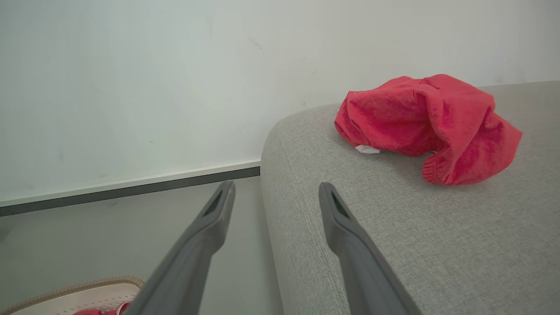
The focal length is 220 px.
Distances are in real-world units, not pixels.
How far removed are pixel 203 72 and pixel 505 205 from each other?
2.037ft

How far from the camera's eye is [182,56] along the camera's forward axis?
0.521m

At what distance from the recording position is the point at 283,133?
0.378m

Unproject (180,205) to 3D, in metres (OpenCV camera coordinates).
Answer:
(-0.321, 0.102, 0.698)

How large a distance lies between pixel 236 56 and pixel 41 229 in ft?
2.646

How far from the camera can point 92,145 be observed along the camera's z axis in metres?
0.612

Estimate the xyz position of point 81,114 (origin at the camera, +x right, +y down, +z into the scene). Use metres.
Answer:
(-0.532, -0.164, 0.557)

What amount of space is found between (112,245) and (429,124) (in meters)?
0.773

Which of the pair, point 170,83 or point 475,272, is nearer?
point 475,272

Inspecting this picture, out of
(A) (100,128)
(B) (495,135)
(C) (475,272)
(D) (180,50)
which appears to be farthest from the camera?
(A) (100,128)

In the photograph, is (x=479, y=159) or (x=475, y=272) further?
(x=479, y=159)

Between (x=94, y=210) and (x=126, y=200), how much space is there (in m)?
0.103

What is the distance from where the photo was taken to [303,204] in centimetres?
25.5

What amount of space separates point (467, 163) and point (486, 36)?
762mm

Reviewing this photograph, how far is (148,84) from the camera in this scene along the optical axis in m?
0.545

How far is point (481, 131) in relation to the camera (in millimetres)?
175

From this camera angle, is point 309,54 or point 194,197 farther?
point 194,197

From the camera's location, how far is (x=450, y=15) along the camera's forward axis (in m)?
0.556

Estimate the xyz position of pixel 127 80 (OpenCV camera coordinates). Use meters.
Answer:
(-0.384, -0.241, 0.531)

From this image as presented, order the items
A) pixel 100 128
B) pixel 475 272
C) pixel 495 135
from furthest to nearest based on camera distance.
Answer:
pixel 100 128 > pixel 495 135 > pixel 475 272

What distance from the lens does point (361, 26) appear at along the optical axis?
54.5 centimetres

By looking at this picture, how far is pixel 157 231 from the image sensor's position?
62.3cm

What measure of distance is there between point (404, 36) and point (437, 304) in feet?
2.253
